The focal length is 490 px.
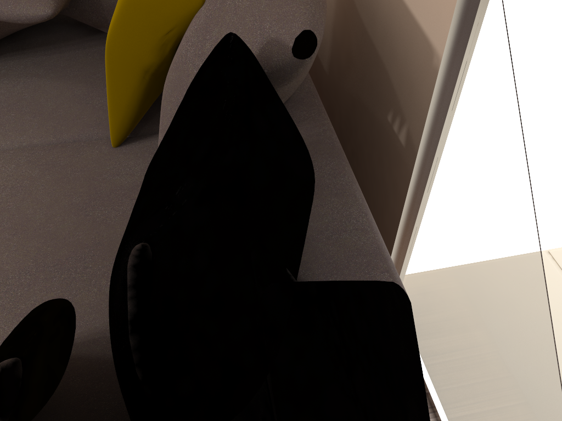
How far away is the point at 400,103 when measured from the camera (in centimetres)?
128

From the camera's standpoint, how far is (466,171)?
3.53 feet

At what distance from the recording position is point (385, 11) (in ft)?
4.23

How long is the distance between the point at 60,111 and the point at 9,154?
0.71 feet

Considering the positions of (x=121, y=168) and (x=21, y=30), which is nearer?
(x=121, y=168)

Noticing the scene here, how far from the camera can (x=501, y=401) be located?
1079 millimetres

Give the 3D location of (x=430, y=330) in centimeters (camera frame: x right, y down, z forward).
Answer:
(43, 35, 142)

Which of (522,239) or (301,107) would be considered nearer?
(522,239)

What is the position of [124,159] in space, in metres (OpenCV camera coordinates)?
(-0.45, -0.15, 1.41)

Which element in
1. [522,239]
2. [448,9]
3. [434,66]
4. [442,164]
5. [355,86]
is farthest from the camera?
[355,86]

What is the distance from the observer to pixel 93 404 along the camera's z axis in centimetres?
92

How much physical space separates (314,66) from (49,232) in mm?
1378

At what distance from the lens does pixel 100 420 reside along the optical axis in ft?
2.97

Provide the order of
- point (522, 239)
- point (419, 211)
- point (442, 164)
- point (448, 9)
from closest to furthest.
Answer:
point (522, 239)
point (448, 9)
point (442, 164)
point (419, 211)

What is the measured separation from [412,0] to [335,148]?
388 millimetres

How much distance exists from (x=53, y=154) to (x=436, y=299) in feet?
3.83

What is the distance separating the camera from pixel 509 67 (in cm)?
87

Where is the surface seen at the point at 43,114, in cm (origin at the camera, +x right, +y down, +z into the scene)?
(-75, -30, 153)

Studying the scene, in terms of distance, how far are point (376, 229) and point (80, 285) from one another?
0.66m

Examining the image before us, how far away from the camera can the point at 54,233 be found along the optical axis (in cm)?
119

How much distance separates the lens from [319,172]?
41.7 inches

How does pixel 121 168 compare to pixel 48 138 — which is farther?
pixel 48 138

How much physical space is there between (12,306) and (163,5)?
0.80 m
